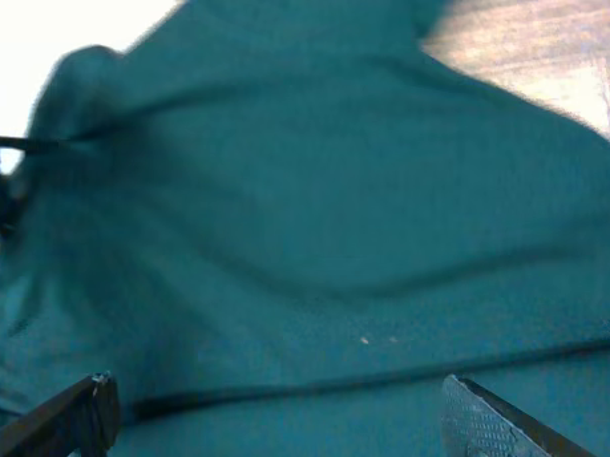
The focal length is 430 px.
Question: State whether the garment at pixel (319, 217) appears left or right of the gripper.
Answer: Pretty sure it's right.

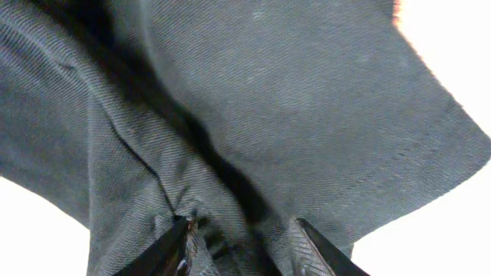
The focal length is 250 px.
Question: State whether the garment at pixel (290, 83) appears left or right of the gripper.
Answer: Pretty sure it's right.

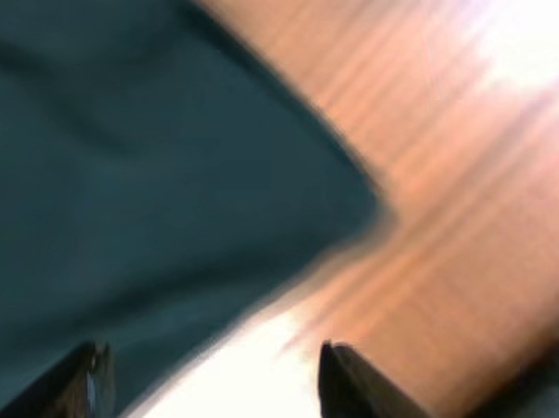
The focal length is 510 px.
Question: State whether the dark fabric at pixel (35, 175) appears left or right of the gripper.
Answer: Pretty sure it's left.

